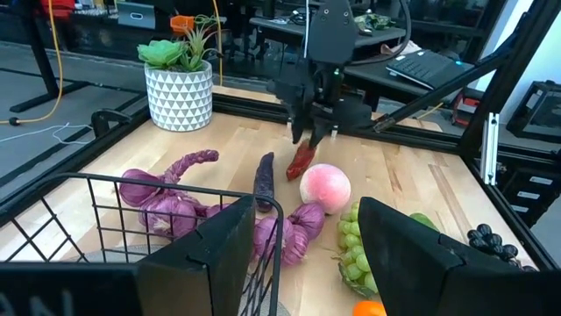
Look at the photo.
the peach L-R distance from jaws: right: 5 cm
